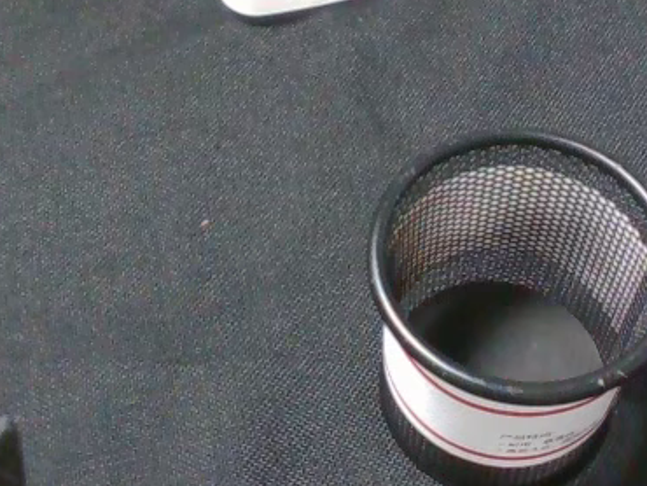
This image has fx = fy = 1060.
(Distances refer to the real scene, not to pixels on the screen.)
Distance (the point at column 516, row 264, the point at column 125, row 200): 6.2 inches
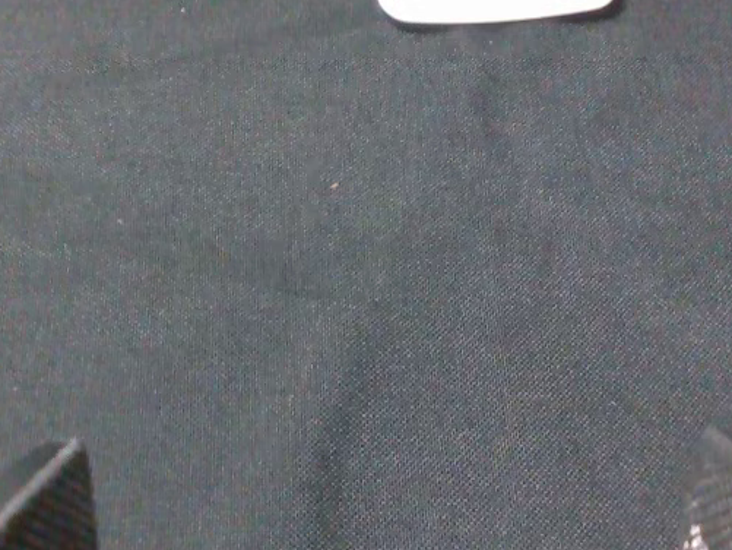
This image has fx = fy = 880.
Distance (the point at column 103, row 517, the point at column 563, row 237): 9.0 inches
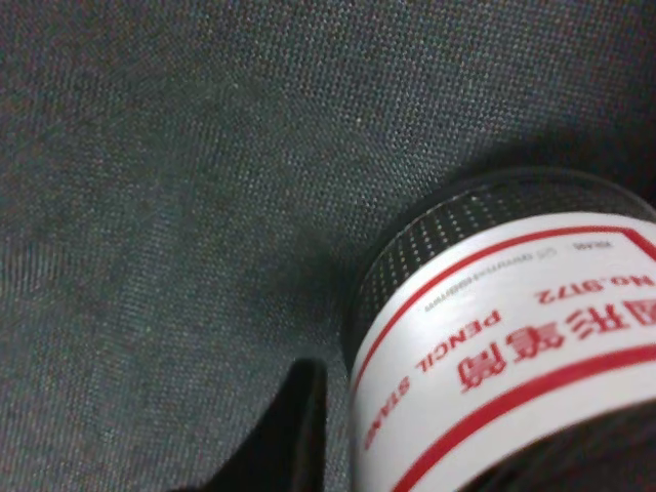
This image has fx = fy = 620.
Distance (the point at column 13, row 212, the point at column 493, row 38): 5.6 inches
